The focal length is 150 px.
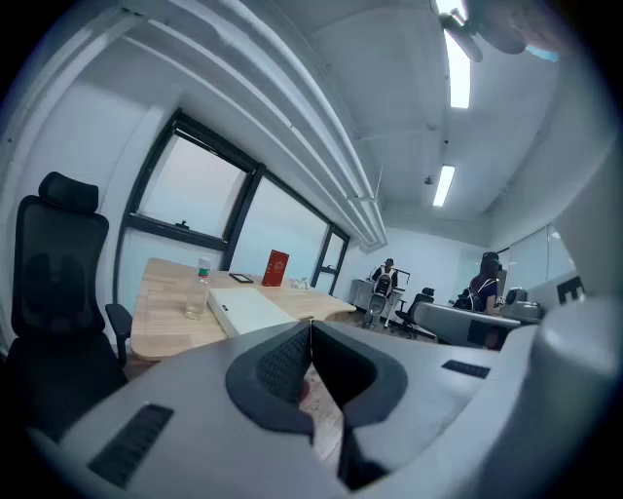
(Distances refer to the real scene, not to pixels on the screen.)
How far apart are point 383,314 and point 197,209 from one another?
147.87 inches

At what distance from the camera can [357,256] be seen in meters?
3.411

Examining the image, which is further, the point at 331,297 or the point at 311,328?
the point at 331,297

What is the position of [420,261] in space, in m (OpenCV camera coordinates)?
(2.561, 0.307, 3.022)

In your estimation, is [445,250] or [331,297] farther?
[445,250]

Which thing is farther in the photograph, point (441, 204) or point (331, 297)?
point (441, 204)

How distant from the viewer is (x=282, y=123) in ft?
3.193

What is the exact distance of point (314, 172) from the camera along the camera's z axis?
155.8 centimetres

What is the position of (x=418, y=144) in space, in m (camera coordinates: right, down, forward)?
(1.595, -1.565, 1.648)

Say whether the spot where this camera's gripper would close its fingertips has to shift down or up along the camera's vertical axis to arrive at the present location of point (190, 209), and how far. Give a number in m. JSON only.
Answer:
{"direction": "up", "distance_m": 0.378}

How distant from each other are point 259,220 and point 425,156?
2687 millimetres

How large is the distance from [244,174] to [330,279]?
2515mm

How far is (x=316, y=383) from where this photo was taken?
102.5 cm

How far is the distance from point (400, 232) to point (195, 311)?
403.9 centimetres

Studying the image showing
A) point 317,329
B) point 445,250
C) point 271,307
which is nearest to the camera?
point 317,329

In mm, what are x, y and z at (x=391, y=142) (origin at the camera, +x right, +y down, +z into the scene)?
(1240, -1646, 1826)

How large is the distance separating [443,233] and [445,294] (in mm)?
1444

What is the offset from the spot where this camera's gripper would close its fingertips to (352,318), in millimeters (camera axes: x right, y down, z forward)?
(899, 1484, 2903)

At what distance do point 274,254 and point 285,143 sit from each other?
1018 millimetres

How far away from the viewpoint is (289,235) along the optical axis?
193.2 centimetres

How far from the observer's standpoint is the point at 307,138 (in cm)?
106.6

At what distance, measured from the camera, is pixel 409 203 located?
3294 millimetres

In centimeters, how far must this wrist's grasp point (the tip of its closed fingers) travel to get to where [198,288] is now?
44.6

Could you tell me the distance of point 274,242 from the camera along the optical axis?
5.773 ft

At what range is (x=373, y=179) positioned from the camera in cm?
264.7

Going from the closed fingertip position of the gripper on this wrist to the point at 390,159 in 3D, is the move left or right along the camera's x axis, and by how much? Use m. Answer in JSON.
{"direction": "right", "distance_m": 1.378}

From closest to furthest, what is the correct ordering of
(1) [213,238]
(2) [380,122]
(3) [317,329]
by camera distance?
(3) [317,329] < (1) [213,238] < (2) [380,122]
